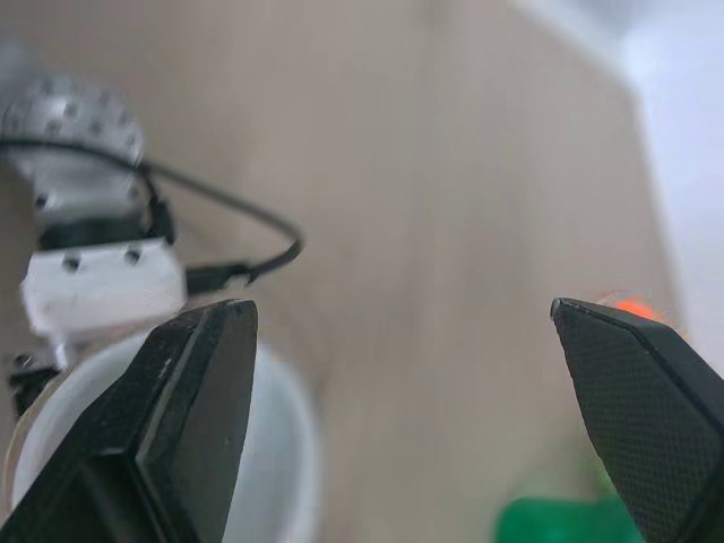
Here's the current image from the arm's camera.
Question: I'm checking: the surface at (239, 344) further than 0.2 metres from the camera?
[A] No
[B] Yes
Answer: A

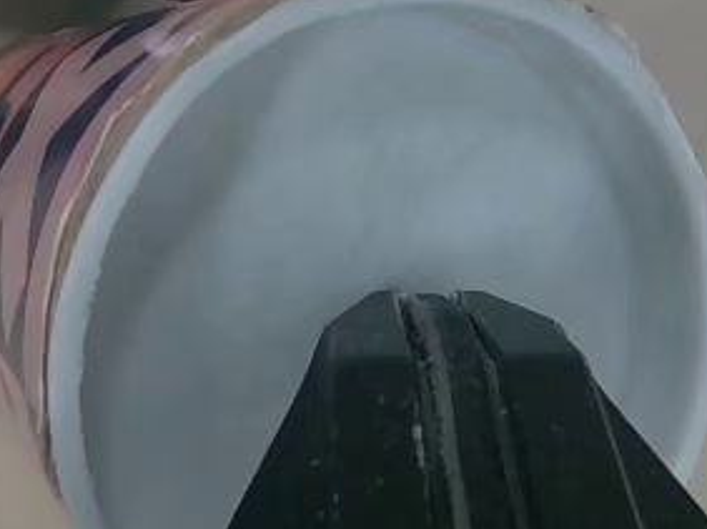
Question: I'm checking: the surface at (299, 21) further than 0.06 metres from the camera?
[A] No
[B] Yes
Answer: B

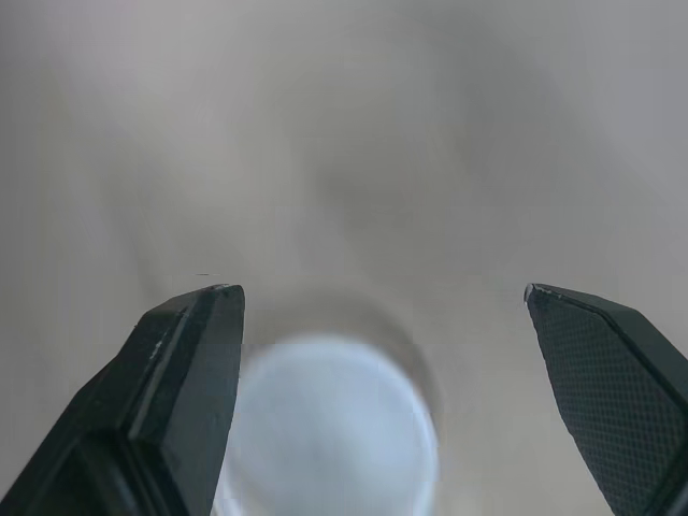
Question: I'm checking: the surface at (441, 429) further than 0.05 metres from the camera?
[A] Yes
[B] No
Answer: A

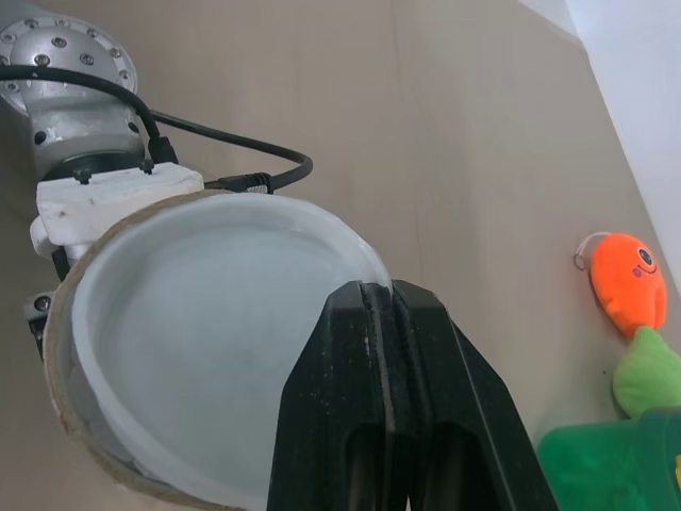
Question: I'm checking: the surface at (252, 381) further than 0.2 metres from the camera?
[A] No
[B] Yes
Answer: A

